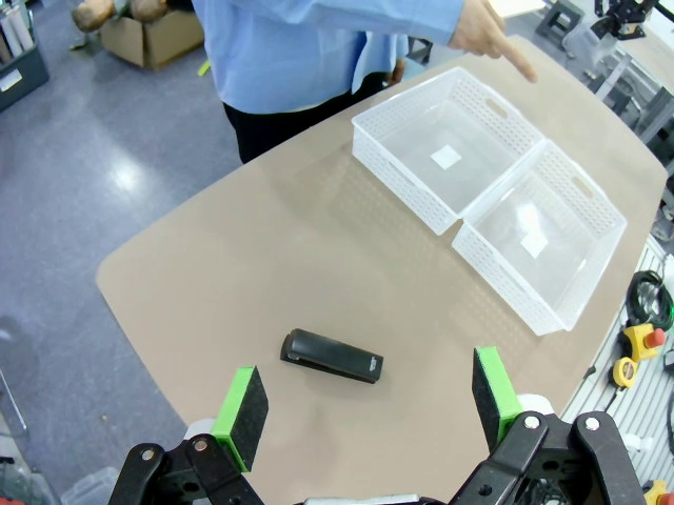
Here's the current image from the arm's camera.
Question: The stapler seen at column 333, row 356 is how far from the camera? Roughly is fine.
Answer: 41 centimeters

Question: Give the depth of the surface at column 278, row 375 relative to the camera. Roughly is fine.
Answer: 44 centimeters

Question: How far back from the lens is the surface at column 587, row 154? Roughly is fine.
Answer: 71 centimeters

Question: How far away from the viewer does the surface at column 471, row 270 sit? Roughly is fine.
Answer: 54 centimeters

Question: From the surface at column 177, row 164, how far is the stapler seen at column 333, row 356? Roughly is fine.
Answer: 152 centimeters

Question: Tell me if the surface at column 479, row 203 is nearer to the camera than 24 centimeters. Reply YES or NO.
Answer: NO

